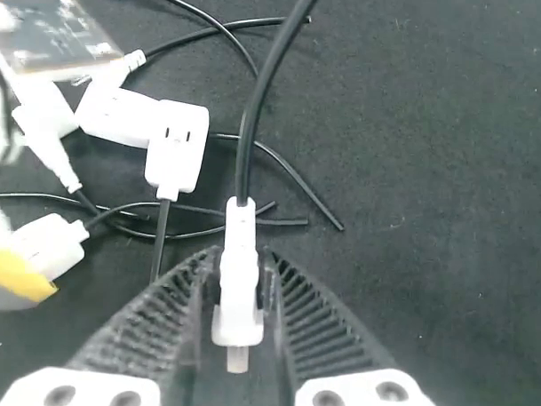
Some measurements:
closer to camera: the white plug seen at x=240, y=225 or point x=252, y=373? Should be the white plug seen at x=240, y=225.
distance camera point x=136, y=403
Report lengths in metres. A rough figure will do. The camera is 0.07 metres from point x=136, y=403.
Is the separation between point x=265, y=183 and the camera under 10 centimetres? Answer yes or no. no
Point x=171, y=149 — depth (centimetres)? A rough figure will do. 23 centimetres from the camera.
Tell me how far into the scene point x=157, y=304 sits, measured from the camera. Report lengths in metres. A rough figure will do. Looks like 0.10 metres.
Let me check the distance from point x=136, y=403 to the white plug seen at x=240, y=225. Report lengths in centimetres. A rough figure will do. It's about 6 centimetres.
